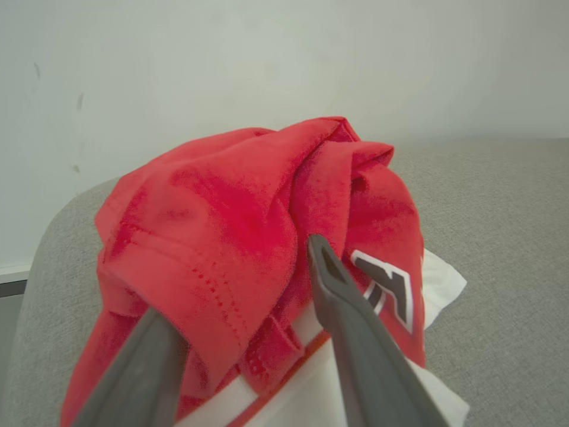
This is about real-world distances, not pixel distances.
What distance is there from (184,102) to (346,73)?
0.205 meters

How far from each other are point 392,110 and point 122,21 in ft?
1.159

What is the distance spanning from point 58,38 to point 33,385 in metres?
0.310

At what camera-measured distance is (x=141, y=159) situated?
383mm

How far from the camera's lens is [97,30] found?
0.280 meters

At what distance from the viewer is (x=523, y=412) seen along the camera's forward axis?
0.383 feet

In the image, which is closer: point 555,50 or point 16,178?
point 16,178

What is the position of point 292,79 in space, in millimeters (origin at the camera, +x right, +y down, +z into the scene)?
(10, -165, 367)

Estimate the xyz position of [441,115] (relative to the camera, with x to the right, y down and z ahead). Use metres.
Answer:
(0.244, -0.151, 0.466)

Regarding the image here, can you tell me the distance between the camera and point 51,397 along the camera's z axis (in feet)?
0.393

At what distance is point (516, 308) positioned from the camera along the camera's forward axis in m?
0.155

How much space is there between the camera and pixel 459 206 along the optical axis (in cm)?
21.4

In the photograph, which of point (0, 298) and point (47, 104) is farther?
point (0, 298)

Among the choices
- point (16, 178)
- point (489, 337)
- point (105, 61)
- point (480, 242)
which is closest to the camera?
point (489, 337)

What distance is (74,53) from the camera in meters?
0.286

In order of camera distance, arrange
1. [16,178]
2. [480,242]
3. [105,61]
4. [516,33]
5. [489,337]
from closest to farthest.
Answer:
[489,337], [480,242], [105,61], [16,178], [516,33]

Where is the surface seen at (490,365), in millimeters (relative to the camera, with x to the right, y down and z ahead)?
(97, 71, 131)

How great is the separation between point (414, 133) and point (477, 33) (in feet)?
0.473

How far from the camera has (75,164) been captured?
0.361 m

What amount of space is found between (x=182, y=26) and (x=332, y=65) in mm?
178

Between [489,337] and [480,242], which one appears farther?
[480,242]

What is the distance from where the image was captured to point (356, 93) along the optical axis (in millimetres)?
404

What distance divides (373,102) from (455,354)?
0.363 meters
